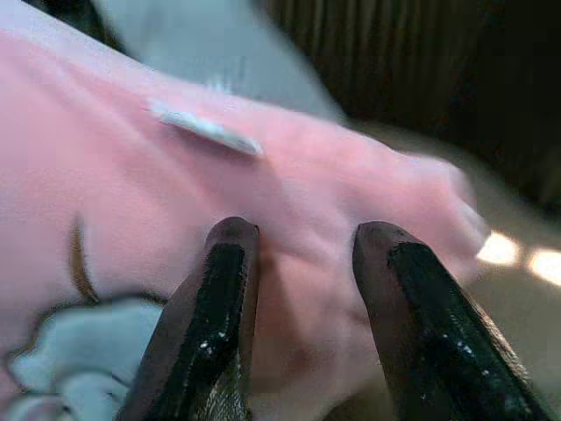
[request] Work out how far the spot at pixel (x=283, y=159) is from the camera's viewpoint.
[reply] That's 107 millimetres.
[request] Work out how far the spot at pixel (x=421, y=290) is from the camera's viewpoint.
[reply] That's 65 millimetres.
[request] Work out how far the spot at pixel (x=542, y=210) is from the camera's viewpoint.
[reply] That's 413 millimetres.
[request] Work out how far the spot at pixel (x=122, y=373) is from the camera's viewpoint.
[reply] That's 94 millimetres.
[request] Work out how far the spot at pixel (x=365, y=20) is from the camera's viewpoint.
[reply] That's 627 millimetres.
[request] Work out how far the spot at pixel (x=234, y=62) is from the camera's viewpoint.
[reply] That's 394 millimetres.
